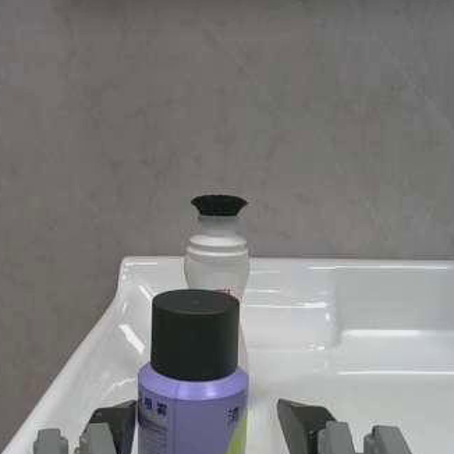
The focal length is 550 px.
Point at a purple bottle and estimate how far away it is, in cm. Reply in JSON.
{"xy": [194, 383], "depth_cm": 19.4}
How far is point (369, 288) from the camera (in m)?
0.54
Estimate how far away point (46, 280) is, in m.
0.60
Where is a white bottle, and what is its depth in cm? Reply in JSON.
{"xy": [215, 263], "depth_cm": 34.5}
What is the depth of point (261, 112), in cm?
53.1
